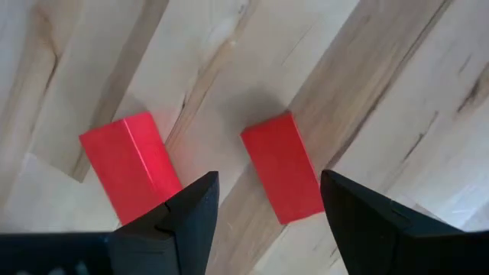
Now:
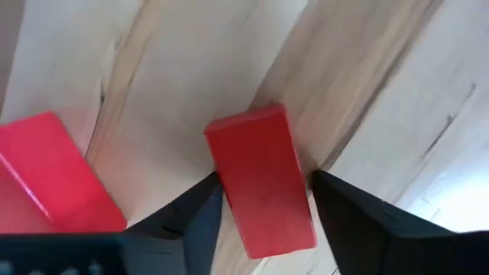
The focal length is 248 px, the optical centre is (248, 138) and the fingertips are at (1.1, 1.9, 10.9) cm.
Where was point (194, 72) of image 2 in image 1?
[246, 91]
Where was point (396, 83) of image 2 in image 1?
[382, 108]
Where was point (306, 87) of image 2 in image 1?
[322, 104]
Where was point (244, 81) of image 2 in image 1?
[279, 97]
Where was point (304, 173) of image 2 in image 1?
[314, 167]
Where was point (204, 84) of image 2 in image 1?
[252, 99]
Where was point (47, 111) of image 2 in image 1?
[146, 111]
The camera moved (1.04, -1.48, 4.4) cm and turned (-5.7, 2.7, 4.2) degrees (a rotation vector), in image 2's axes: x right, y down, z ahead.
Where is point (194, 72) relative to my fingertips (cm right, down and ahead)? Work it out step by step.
In image 1: (246, 91)
Lens distortion: small
With the camera's turn undone = (246, 91) rotated by (5.7, -2.7, -4.2) degrees = (230, 65)
Shift in x = 230 − 194 = 36 px
Pixels from centre = 230 − 248 = -18 px
Depth = (focal length × move right − pixels from centre × move ahead) / shift = (248 × 1.04 − (-18) × 4.4) / 36 = (257.92 − (-79.2)) / 36 = 337.12 / 36 = 9.4 cm
Right of the camera = (x − centre x) × depth / focal length = (194 − 248) × 9.4 / 248 = -2.0 cm
Down from the camera = (y − centre y) × depth / focal length = (72 − 138) × 9.4 / 248 = -2.5 cm
From the fingertips = (right, down, depth) − fingertips = (-2.0, -2.5, 9.4) − (1.1, 1.9, 10.9) = (-3.1, -4.4, -1.5) cm
Between the fingers? no
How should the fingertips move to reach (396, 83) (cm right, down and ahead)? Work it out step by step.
In image 1: (382, 108)
Lens distortion: small
With the camera's turn undone = (382, 108) rotated by (5.7, -2.7, -4.2) degrees = (366, 74)
Shift in x = 366 − 396 = -30 px
Pixels from centre = 366 − 248 = 118 px
Depth = (focal length × move right − pixels from centre × move ahead) / shift = (248 × 1.04 − 118 × 4.4) / (-30) = (257.92 − 519.2) / (-30) = -261.28 / (-30) = 8.7 cm
Right of the camera = (x − centre x) × depth / focal length = (396 − 248) × 8.7 / 248 = 5.2 cm
Down from the camera = (y − centre y) × depth / focal length = (83 − 138) × 8.7 / 248 = -1.9 cm
From the fingertips = (right, down, depth) − fingertips = (5.2, -1.9, 8.7) − (1.1, 1.9, 10.9) = (4.1, -3.8, -2.2) cm
Between the fingers? no
